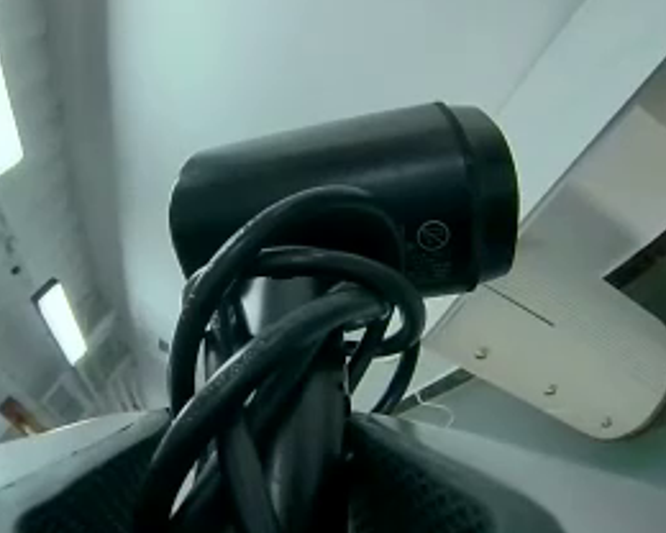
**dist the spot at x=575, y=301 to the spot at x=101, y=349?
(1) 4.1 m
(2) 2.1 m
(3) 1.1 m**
1

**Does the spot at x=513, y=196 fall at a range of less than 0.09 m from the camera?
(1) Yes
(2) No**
2

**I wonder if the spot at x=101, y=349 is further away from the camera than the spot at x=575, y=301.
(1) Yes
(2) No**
1

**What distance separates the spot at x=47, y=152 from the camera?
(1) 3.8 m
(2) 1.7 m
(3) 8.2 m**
2

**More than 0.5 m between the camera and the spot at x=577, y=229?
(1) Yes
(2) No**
1

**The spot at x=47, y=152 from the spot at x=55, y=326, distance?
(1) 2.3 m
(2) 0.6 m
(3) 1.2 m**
3

